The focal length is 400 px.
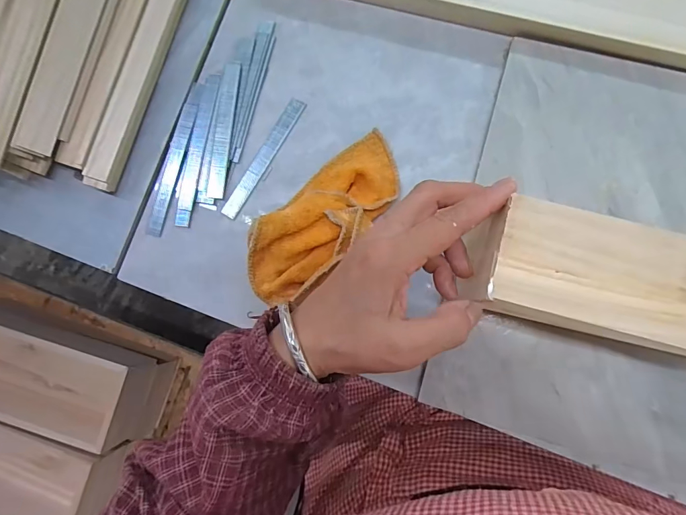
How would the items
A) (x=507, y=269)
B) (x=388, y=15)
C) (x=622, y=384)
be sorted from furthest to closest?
(x=388, y=15), (x=622, y=384), (x=507, y=269)

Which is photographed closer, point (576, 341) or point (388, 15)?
point (576, 341)

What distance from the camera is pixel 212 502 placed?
197 mm

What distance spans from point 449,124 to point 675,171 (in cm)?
17.4

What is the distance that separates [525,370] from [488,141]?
0.180 meters

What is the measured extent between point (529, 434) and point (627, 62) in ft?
0.978

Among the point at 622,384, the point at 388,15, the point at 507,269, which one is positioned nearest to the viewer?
the point at 507,269

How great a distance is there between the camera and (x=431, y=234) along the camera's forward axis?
207 mm

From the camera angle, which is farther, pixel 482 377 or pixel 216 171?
pixel 216 171

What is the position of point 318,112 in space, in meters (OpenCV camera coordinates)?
(-0.021, -0.123, 0.338)

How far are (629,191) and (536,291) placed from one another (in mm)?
169

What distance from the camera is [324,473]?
0.374 metres

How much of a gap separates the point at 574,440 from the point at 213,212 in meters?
0.328

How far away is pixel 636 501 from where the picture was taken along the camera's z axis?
0.286 meters

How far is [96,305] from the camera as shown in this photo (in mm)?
1064

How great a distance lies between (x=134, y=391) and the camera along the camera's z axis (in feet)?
1.554

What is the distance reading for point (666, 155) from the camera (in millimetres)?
307

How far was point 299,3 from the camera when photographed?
0.348 m

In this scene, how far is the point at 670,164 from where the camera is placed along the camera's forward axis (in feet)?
1.002

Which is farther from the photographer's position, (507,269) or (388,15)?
(388,15)

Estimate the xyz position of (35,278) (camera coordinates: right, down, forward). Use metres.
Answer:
(-0.833, 0.057, 1.079)

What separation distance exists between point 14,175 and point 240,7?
0.799ft

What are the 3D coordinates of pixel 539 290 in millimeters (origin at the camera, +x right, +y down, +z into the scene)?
(102, 17, 207)
